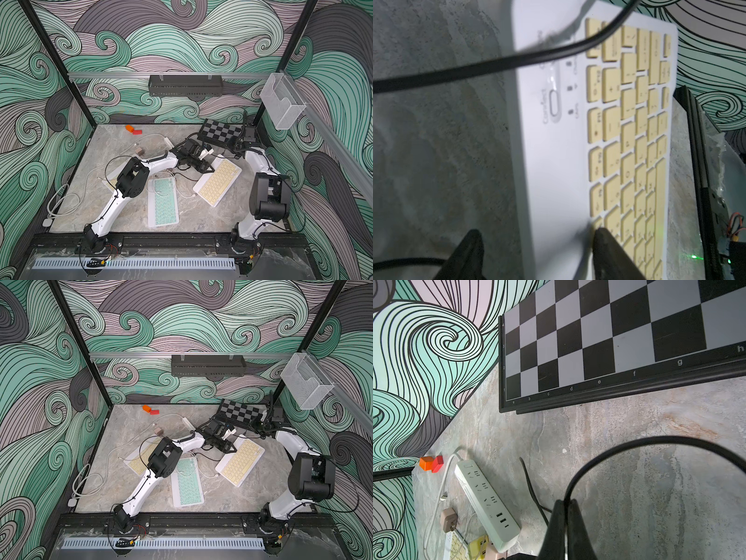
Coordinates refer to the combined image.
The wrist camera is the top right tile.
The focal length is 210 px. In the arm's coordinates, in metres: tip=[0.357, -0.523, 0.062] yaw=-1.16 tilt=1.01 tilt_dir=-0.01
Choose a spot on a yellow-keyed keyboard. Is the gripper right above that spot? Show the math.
Yellow-keyed keyboard: pixel (564, 156)
Spot straight below the gripper: (536, 237)
Offset right in the picture ≈ -0.012 m (measured parallel to the ground, though from here the point appears right of the landing spot)
Offset up in the picture ≈ 0.026 m
Picture right, in the arm's axes = (cos(yaw), sin(yaw)) = (cos(-1.16), sin(-1.16)) = (0.399, -0.917)
Picture up, in the arm's axes = (-sin(yaw), cos(yaw)) = (0.917, 0.399)
Move = offset right × picture right + offset up × picture up = -0.012 × (0.399, -0.917) + 0.026 × (0.917, 0.399) = (0.019, 0.021) m
Goal = tip + move = (0.357, -0.523) + (0.019, 0.021) = (0.376, -0.502) m
Distance to move = √(0.019² + 0.021²) = 0.028 m
Lined up (within 0.02 m)? 0.028 ≥ 0.02, so no
